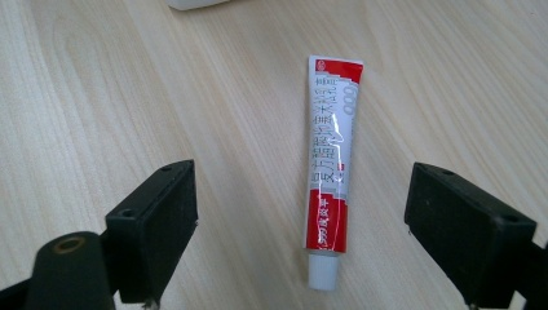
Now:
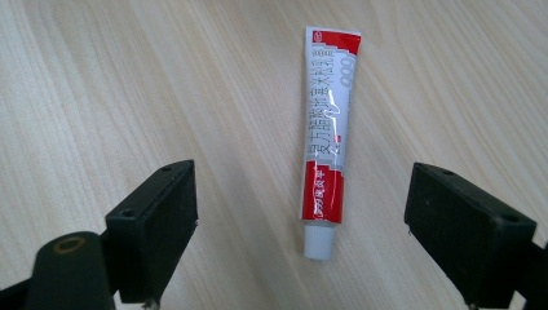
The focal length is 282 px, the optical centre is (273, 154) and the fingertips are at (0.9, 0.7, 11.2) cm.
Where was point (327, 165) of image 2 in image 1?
[331, 193]
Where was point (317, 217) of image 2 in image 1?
[321, 247]
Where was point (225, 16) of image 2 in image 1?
[231, 45]
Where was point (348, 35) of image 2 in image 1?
[350, 64]
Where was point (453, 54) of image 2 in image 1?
[453, 81]
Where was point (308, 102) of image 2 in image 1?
[311, 130]
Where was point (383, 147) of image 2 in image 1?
[386, 174]
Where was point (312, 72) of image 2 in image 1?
[315, 101]
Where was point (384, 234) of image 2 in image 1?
[389, 262]
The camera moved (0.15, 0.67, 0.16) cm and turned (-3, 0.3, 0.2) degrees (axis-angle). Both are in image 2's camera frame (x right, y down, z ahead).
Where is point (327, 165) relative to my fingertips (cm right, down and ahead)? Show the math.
Match in image 1: (331, 193)
Lens distortion: small
Corrected for the turn = (331, 193) rotated by (3, -0.3, -0.2) degrees = (329, 178)
Disparity in y = 178 - 165 = 13 px
Pixels from centre = 178 - 154 = 24 px
Depth = (focal length × move down - pixels from centre × move ahead) / disparity = (282 × 0.67 - 24 × 0.16) / 13 = (188.94 - 3.84) / 13 = 185.1 / 13 = 14.2 cm
Right of the camera = (x - centre x) × depth / focal length = (327 - 273) × 14.2 / 282 = 2.7 cm
Down from the camera = (y - centre y) × depth / focal length = (165 - 154) × 14.2 / 282 = 0.6 cm
From the fingertips = (right, down, depth) - fingertips = (2.7, 0.6, 14.2) - (0.9, 0.7, 11.2) = (1.8, -0.1, 3.0) cm
Between the fingers? no
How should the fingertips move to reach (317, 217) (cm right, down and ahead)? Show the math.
Match in image 1: (321, 247)
Lens distortion: small
Corrected for the turn = (321, 247) rotated by (3, -0.3, -0.2) degrees = (319, 231)
Disparity in y = 231 - 217 = 14 px
Pixels from centre = 231 - 154 = 77 px
Depth = (focal length × move down - pixels from centre × move ahead) / disparity = (282 × 0.67 - 77 × 0.16) / 14 = (188.94 - 12.32) / 14 = 176.62 / 14 = 12.6 cm
Right of the camera = (x - centre x) × depth / focal length = (317 - 273) × 12.6 / 282 = 2.0 cm
Down from the camera = (y - centre y) × depth / focal length = (217 - 154) × 12.6 / 282 = 2.8 cm
From the fingertips = (right, down, depth) - fingertips = (2.0, 2.8, 12.6) - (0.9, 0.7, 11.2) = (1.1, 2.1, 1.4) cm
Between the fingers? no
